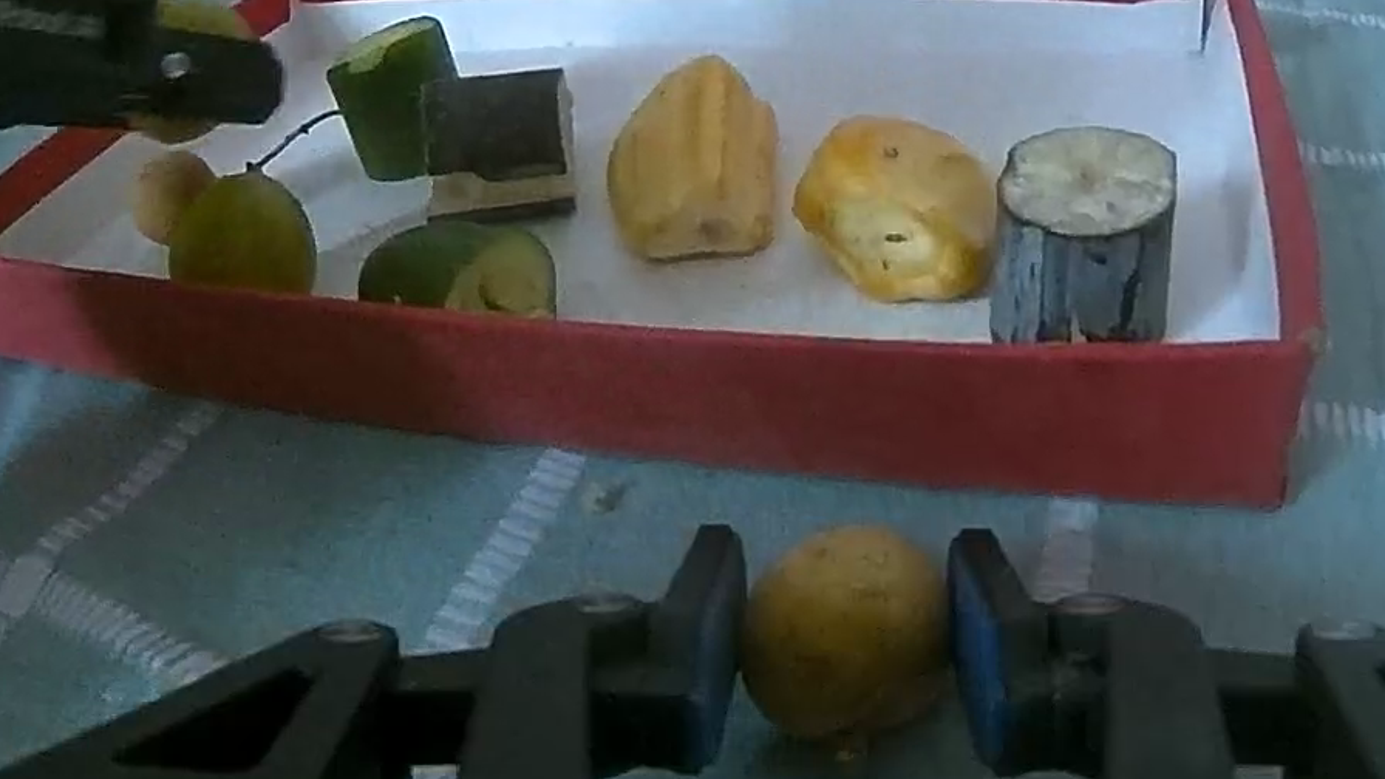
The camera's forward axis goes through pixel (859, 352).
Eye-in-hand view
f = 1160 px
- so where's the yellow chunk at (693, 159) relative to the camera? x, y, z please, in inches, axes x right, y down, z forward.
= (-1.3, -1.0, 9.9)
